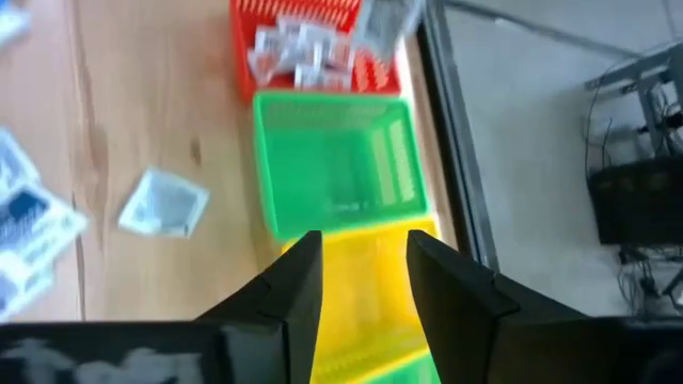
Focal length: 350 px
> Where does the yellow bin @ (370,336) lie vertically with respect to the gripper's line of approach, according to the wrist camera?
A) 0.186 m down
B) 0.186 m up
A
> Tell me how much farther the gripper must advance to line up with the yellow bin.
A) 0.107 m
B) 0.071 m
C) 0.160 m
C
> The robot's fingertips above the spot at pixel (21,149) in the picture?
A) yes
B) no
B
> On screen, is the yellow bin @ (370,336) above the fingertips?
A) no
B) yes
A
